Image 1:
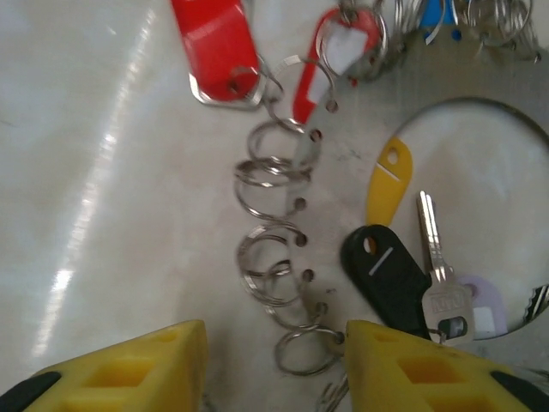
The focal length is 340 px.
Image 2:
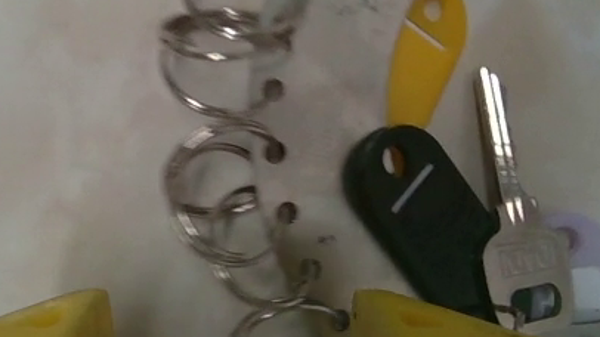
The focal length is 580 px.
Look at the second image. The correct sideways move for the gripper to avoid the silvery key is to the left.
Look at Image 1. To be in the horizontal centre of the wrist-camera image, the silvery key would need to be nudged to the left.
